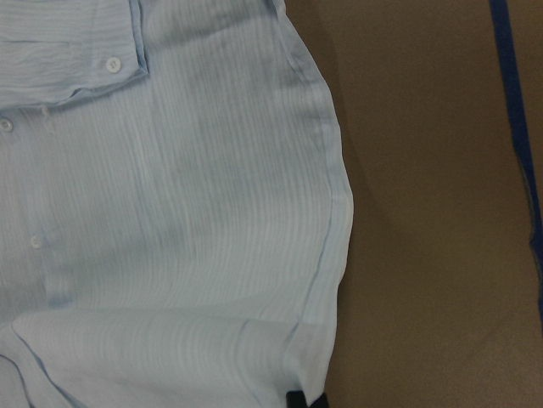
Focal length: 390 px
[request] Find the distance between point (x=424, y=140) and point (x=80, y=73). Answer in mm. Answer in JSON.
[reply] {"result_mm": 276}
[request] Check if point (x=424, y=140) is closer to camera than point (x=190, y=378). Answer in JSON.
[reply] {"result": false}
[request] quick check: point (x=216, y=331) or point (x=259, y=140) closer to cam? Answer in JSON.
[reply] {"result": "point (x=216, y=331)"}
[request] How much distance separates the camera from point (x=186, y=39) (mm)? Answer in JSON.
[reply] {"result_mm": 301}
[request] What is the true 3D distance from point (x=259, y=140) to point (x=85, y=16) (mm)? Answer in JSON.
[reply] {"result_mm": 176}
